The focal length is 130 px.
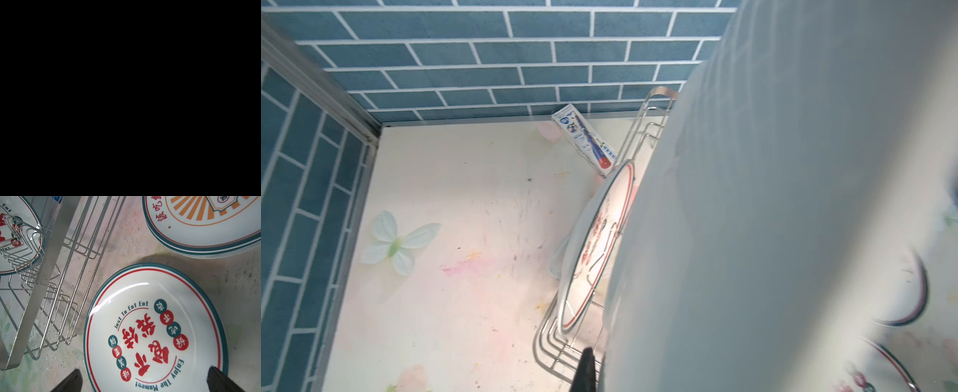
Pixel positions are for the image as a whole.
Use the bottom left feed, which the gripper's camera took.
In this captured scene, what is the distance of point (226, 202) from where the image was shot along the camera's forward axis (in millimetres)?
133

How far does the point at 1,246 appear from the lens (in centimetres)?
35.5

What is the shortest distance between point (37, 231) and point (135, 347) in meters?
0.361

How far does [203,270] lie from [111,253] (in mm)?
170

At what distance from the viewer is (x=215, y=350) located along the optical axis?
12.2 cm

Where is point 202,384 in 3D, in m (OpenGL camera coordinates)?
(0.078, -0.093, -0.128)

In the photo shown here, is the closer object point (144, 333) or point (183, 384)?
point (183, 384)

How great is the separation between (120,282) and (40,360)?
0.328m

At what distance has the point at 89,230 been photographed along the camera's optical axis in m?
0.309

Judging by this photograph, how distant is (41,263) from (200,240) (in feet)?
0.581

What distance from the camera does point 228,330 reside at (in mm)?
138

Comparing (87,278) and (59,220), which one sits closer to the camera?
(59,220)

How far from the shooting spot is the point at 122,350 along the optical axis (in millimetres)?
195

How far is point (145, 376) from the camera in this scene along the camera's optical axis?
6.72 inches

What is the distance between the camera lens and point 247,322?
0.425 feet

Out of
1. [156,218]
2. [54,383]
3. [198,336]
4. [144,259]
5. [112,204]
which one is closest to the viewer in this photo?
[198,336]

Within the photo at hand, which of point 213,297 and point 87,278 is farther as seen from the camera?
point 87,278

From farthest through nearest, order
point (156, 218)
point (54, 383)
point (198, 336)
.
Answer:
point (54, 383) > point (156, 218) > point (198, 336)

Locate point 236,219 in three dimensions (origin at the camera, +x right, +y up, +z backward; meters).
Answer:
(0.108, 0.071, -0.124)

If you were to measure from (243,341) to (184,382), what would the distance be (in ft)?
0.262

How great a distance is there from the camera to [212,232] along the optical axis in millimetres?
134

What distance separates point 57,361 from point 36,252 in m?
0.268

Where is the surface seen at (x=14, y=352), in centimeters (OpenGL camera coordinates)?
(-14.6, -7.0, -17.5)
